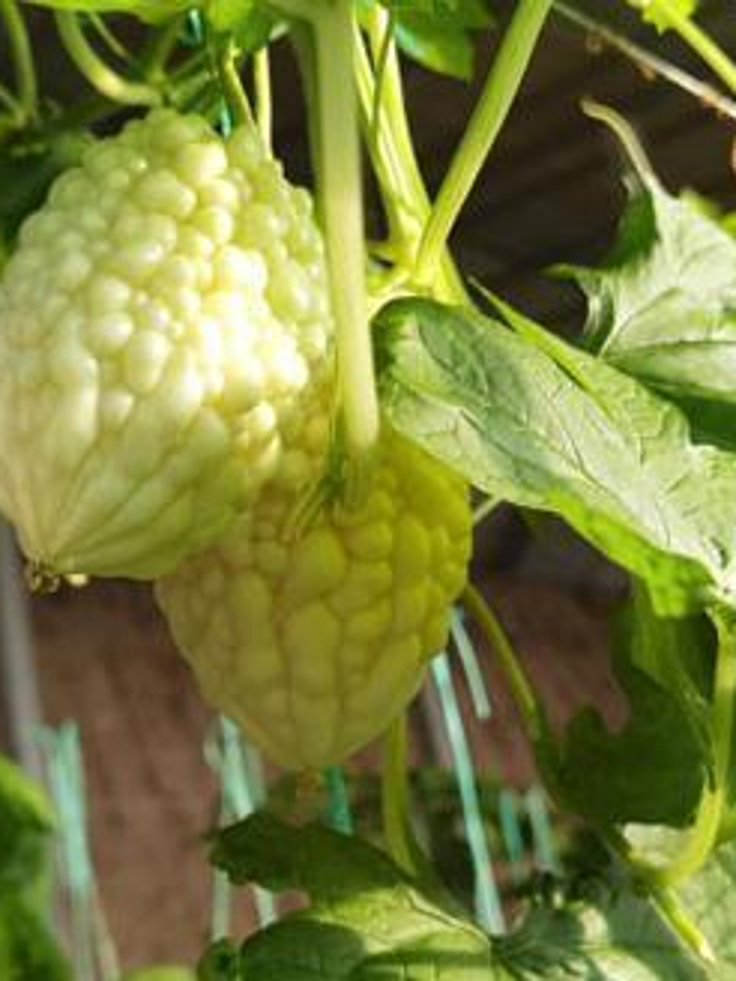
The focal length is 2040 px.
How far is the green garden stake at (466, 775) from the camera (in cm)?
122.4
